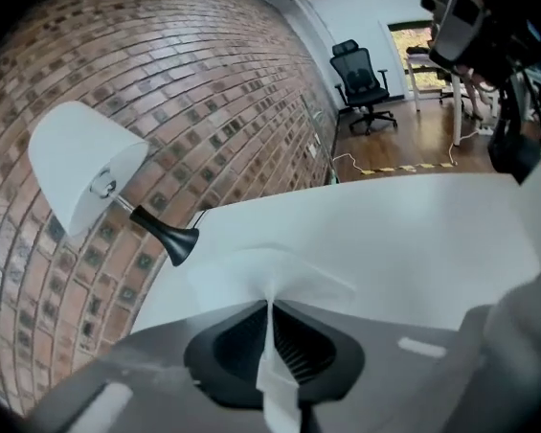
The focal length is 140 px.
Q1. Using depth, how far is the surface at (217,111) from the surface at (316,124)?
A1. About 61.0 centimetres.

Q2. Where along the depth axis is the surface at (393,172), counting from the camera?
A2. About 99.4 centimetres.

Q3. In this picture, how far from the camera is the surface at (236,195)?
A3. About 54.4 centimetres.

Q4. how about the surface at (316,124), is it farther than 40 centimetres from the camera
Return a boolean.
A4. True

